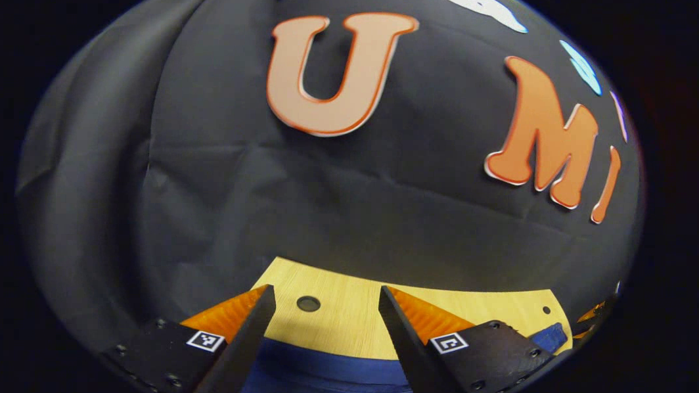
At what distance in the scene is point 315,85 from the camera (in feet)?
1.10

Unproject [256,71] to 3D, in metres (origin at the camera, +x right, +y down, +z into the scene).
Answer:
(-0.185, -0.301, 0.337)

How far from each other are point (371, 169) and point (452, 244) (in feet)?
0.89

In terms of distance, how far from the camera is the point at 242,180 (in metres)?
0.45

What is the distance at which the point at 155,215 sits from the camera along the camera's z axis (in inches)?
14.86

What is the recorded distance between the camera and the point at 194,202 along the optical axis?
42.6 cm

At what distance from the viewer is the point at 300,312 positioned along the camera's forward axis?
1.281 ft

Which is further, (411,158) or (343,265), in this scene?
(343,265)

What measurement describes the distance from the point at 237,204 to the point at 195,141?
0.686ft

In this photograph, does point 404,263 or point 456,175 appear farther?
point 404,263

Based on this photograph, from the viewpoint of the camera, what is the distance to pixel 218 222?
47.8 centimetres

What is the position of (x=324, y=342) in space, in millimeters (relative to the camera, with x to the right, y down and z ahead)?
(-41, 329, 324)

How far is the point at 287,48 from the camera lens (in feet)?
1.00

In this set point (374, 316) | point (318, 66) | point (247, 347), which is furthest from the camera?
point (374, 316)

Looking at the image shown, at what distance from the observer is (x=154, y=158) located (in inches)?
12.91

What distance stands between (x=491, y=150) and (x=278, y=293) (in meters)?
0.56

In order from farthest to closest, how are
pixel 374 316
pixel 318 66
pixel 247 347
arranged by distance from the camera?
pixel 374 316
pixel 318 66
pixel 247 347

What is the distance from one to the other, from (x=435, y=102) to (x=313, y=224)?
0.39 meters

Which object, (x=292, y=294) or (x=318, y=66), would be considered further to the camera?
(x=292, y=294)

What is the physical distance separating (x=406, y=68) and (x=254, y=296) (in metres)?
0.39

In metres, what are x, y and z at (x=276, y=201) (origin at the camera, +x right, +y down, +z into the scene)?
(-0.172, 0.013, 0.477)

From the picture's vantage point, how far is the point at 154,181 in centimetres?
35.3

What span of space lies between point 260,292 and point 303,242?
1.303ft
